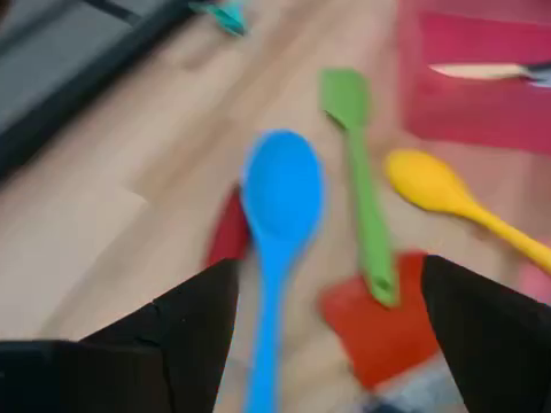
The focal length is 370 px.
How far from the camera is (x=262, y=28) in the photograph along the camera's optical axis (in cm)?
35.7

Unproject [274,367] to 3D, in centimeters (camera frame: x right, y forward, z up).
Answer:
(0.0, 20.1, -8.8)

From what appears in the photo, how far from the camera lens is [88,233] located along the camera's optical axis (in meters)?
0.248

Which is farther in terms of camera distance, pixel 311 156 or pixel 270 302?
pixel 311 156

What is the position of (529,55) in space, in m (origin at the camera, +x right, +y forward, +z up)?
(0.245, 0.340, 0.146)

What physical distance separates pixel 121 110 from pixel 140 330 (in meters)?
0.274

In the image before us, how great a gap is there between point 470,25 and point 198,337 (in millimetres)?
415

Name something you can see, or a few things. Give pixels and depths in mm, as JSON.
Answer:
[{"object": "green spatula", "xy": [355, 172], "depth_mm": 267}, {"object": "yellow spoon", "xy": [436, 189], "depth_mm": 257}, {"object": "blue spoon", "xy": [278, 195], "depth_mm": 248}]

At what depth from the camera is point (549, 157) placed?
0.280 meters

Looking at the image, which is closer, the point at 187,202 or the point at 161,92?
the point at 187,202

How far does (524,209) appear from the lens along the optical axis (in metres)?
0.256

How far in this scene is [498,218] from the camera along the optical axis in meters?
0.251

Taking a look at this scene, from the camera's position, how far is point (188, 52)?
0.338 m

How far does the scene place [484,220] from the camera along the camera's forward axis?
244 millimetres

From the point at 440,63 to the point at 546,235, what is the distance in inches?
7.10

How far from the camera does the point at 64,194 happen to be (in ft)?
0.860

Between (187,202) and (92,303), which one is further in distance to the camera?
(187,202)
